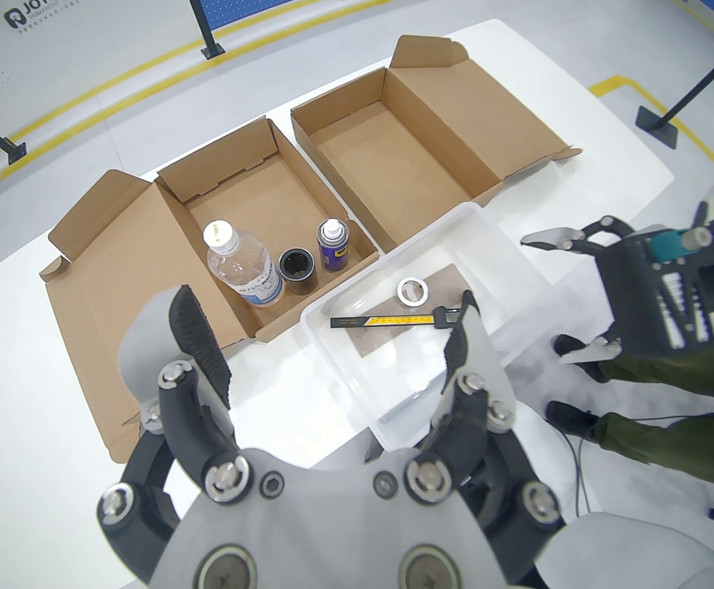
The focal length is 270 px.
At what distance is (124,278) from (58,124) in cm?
223.0

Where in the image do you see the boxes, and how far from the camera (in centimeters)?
(424, 139), 50.4 centimeters

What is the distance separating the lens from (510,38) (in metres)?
0.618

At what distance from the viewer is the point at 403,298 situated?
1.358 ft

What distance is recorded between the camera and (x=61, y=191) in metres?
1.447

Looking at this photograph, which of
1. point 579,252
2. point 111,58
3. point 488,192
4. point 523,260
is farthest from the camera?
point 111,58

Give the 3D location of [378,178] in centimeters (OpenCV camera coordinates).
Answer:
(7.5, -22.2, 49.3)

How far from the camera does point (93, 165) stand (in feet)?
4.902

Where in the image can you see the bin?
(347, 379)

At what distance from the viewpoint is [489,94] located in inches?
21.71

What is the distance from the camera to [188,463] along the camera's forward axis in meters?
0.067

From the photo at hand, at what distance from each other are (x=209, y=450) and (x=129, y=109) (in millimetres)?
2393

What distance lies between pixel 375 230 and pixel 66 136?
7.685 ft

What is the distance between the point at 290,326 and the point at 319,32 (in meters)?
2.448

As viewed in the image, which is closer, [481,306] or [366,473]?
[366,473]

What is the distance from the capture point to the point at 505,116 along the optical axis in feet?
1.725

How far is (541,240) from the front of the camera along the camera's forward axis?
0.239 meters

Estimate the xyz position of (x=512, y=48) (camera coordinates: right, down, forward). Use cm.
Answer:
(43.5, -62.0, 60.8)

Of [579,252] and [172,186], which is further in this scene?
[172,186]
